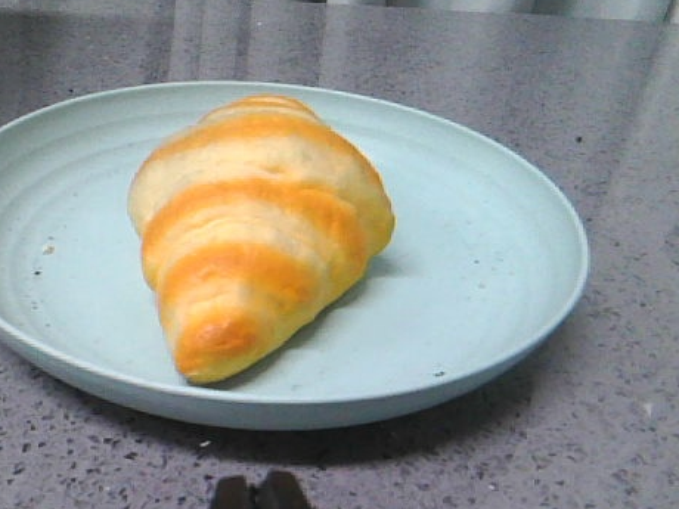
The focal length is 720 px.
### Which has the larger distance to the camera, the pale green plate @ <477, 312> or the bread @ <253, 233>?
The pale green plate.

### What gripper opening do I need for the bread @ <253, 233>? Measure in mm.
76 millimetres.

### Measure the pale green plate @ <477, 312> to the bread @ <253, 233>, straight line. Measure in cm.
8.1 centimetres.

